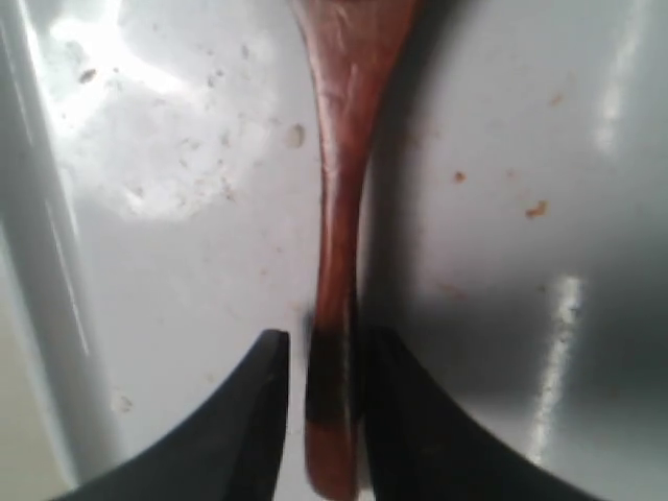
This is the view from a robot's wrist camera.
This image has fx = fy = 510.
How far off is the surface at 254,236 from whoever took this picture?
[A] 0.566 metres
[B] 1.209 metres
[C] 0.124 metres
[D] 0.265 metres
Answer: [C] 0.124 metres
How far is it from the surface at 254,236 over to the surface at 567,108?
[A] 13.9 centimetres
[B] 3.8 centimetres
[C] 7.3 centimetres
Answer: [C] 7.3 centimetres
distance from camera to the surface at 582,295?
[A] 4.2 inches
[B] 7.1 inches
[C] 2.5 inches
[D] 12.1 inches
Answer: [A] 4.2 inches
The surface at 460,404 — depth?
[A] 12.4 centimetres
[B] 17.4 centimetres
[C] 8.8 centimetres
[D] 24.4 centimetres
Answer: [A] 12.4 centimetres
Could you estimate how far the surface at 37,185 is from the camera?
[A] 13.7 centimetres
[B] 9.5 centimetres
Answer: [A] 13.7 centimetres
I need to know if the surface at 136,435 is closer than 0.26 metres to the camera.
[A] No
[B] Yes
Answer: [B] Yes
